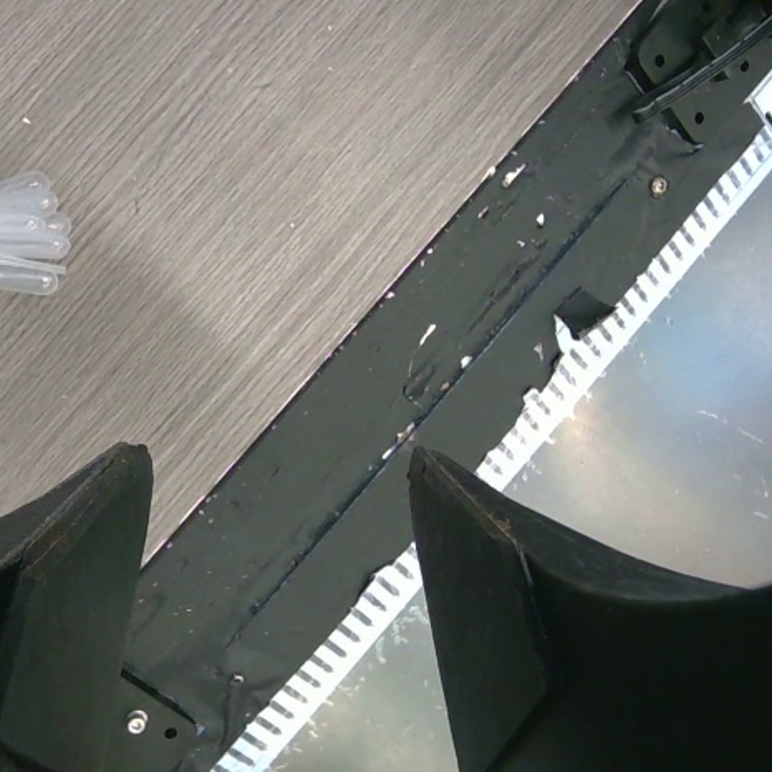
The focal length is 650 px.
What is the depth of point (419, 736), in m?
0.37
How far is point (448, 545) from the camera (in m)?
0.12
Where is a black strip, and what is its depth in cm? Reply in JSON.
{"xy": [267, 565], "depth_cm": 33.5}
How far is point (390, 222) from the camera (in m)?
0.33
